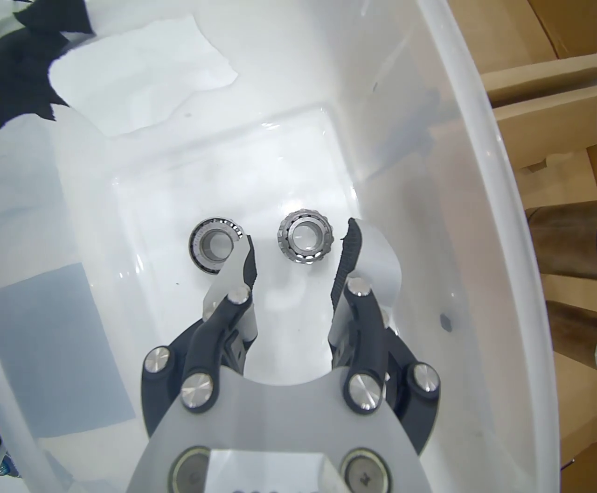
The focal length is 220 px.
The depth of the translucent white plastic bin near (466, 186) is 7 cm.
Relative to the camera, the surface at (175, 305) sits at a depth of 16 cm.
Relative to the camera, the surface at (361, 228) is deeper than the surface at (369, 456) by 6 cm.
